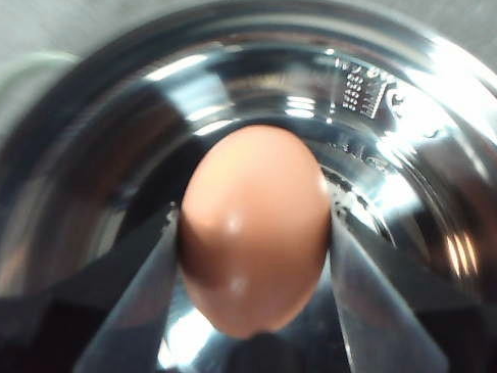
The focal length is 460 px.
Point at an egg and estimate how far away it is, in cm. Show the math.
Pixel: (254, 229)
Edge pixels: (254, 126), (254, 334)
Size in pixels = 334 - 126 = 208 px
Actual size ≈ 5.4 cm
Depth = focal length × actual size / size in pixels = 460 × 5.4 / 208 = 11.9 cm
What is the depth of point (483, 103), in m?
0.17
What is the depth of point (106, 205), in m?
0.22
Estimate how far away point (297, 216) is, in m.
0.11
